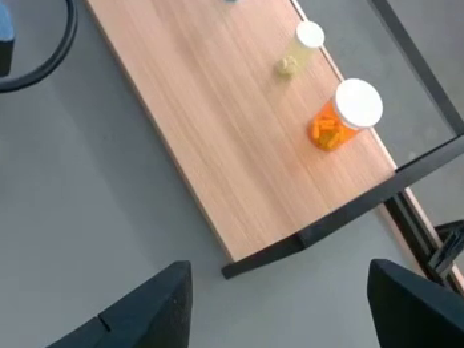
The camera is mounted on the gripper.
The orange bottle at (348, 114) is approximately 3.6 centimeters in width.
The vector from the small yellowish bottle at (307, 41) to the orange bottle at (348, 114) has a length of 7.5 centimeters.
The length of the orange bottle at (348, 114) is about 7.4 centimeters.
